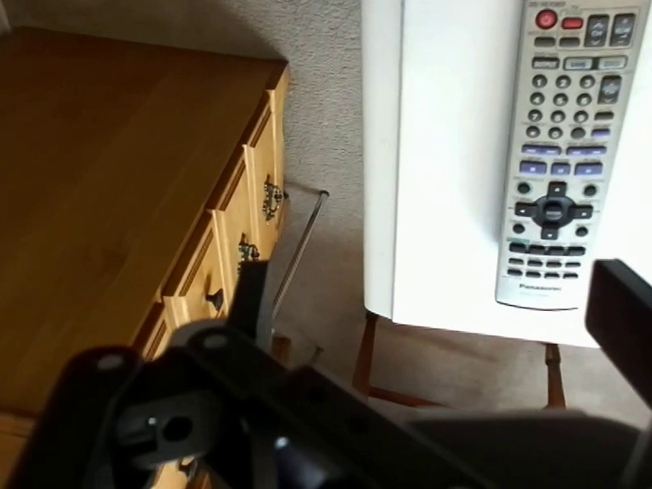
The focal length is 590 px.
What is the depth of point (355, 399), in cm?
9.2
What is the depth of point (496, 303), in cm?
40.7
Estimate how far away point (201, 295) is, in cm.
79.6
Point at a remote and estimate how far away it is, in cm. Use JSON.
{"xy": [583, 20], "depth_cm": 24.8}
